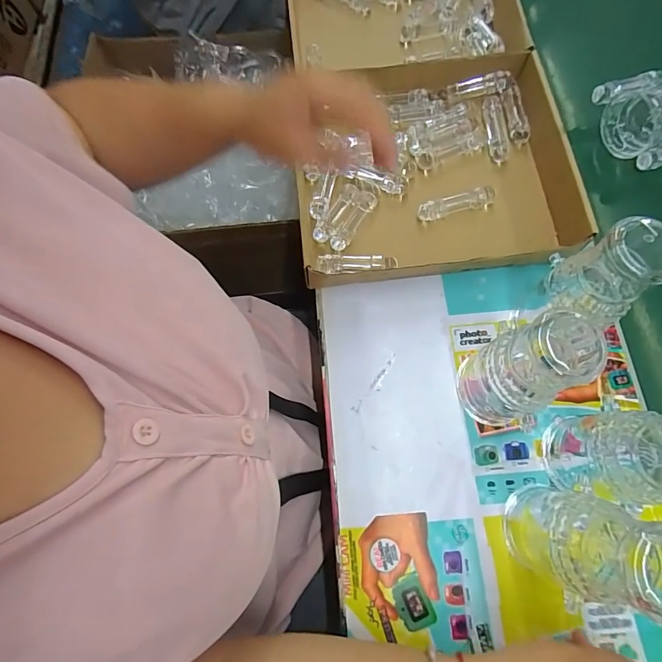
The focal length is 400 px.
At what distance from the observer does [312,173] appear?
52.3 centimetres

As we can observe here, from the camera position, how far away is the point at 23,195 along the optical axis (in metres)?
0.218

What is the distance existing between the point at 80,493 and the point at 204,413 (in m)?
0.081

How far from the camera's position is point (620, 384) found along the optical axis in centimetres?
43.2

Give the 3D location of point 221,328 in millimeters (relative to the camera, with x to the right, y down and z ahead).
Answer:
(-81, -2, 300)

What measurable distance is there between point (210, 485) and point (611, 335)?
444 millimetres

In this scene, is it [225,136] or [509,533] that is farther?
[509,533]

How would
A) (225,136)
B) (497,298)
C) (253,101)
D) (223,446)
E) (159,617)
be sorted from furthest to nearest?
(497,298) → (225,136) → (253,101) → (223,446) → (159,617)

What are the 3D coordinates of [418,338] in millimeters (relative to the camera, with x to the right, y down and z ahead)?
(99, 8, 459)

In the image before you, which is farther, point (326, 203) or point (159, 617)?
point (326, 203)

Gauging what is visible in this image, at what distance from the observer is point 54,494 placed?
0.190 metres

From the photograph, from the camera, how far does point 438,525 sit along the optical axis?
399 mm

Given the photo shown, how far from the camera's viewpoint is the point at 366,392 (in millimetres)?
446

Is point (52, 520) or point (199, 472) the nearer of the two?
point (52, 520)

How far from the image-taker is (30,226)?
0.712 feet

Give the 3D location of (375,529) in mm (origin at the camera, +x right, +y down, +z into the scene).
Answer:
(44, 198, 402)

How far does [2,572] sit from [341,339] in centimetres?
34.3

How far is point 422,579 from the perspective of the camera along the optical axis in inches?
15.23

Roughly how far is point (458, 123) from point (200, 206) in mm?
430

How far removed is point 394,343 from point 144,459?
298 mm

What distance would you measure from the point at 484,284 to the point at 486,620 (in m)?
0.343

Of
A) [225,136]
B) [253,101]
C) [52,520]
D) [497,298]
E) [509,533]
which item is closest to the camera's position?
[52,520]

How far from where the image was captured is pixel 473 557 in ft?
1.287
